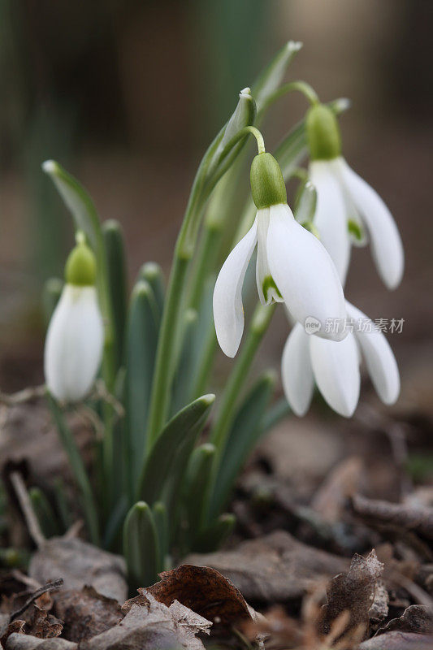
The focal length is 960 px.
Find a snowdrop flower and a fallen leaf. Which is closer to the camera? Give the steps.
Snowdrop flower: at (275, 264), depth ~ 18.2 cm
Fallen leaf: at (273, 566), depth ~ 22.4 cm
Depths: 18.2 < 22.4
Closer to the camera: snowdrop flower
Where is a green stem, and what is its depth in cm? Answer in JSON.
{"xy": [179, 289], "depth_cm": 20.8}
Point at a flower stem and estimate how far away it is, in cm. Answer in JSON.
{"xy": [240, 375], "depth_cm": 22.9}
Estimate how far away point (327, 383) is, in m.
0.199
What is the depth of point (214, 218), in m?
0.234
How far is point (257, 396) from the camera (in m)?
0.252
